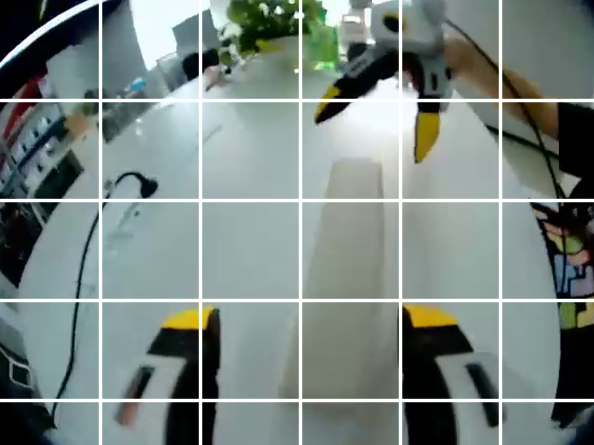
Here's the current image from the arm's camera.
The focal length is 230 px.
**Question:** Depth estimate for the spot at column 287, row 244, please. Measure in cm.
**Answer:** 21.9

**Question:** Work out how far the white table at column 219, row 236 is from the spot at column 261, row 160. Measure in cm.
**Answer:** 13.3

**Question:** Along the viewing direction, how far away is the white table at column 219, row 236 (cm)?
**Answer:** 23.7

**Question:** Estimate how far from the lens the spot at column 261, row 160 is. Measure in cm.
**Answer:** 31.2

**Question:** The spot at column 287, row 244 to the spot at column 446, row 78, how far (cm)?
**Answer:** 23.7

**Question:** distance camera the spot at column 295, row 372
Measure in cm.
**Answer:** 14.1

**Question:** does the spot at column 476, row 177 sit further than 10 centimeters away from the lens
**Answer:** yes

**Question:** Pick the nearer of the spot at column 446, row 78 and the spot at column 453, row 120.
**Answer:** spot at column 446, row 78

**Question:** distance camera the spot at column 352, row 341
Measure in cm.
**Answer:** 15.0

